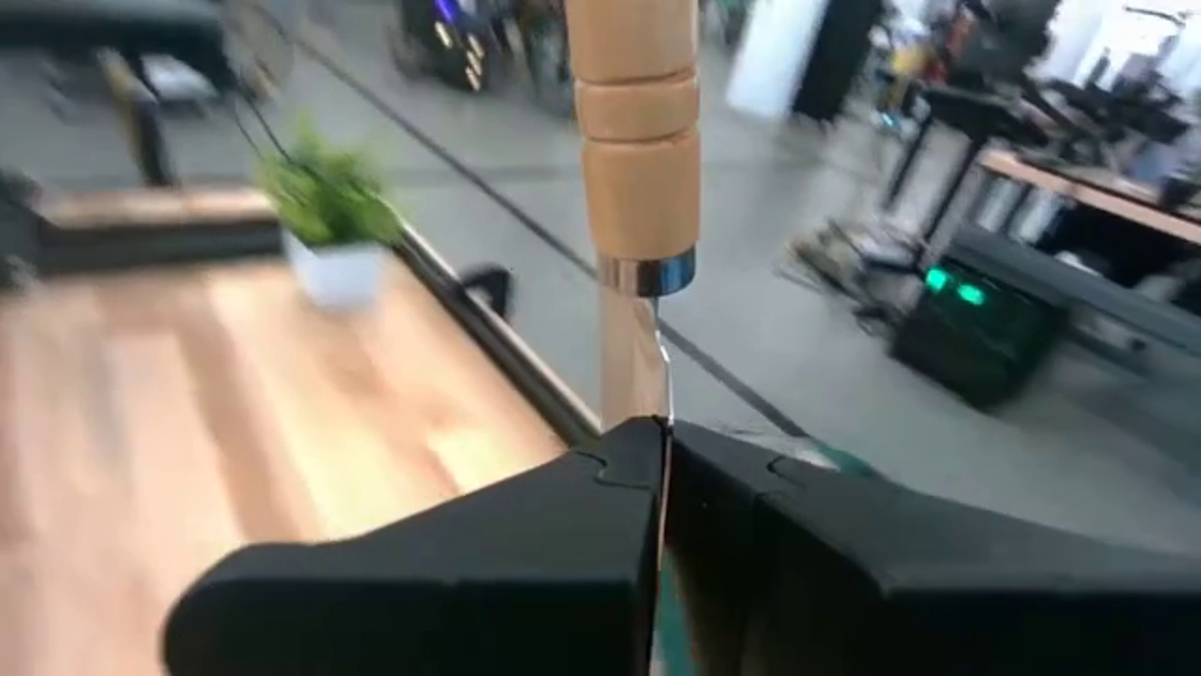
The wooden handle lies, in relation to the plant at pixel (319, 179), on the right side of it in the image.
Pushing the plant to the wooden handle moves it, in depth from the camera, closer
